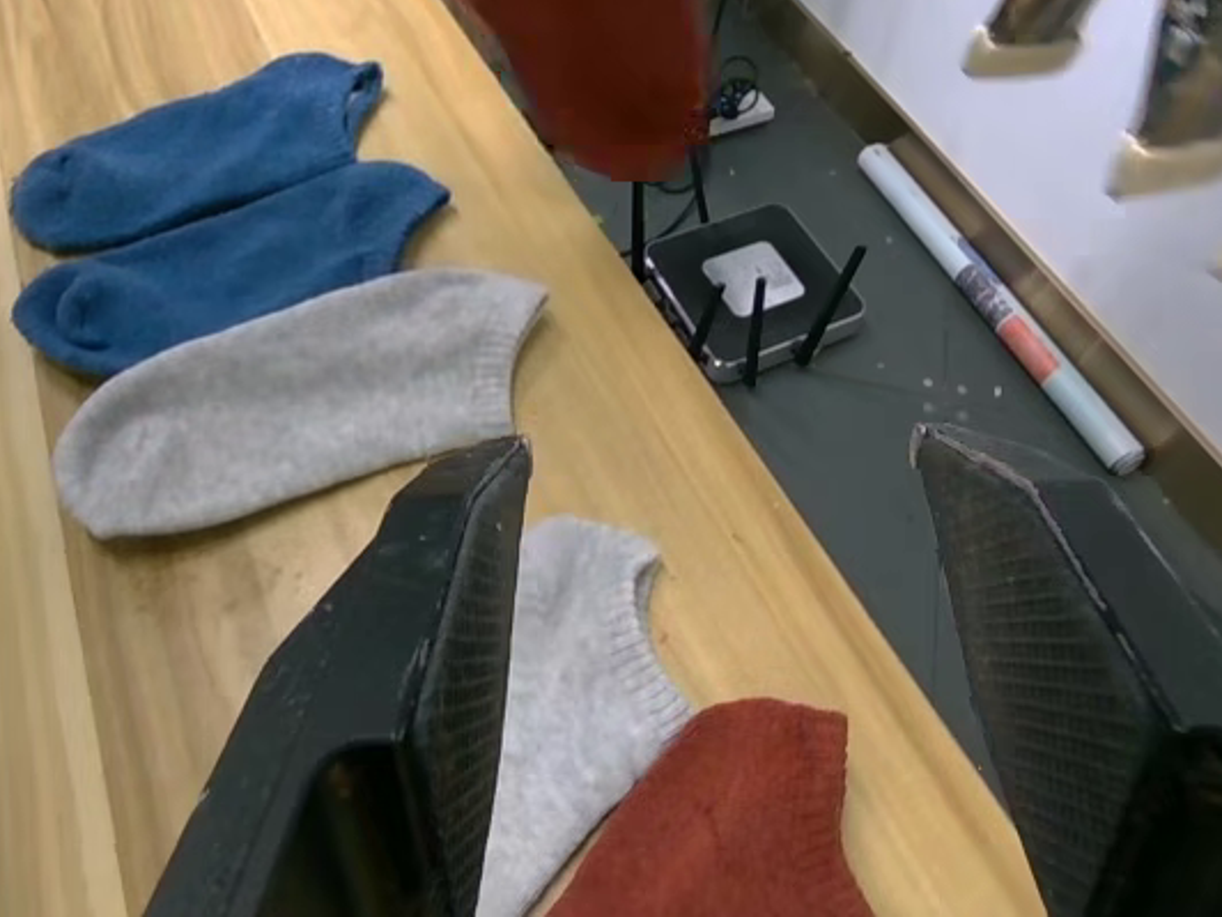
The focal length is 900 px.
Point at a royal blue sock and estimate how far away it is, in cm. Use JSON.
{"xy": [196, 157], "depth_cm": 43.5}
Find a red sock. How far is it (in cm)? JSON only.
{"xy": [726, 830], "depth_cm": 25.4}
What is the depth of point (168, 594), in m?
0.31
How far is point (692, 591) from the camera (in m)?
0.30
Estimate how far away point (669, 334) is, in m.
0.37
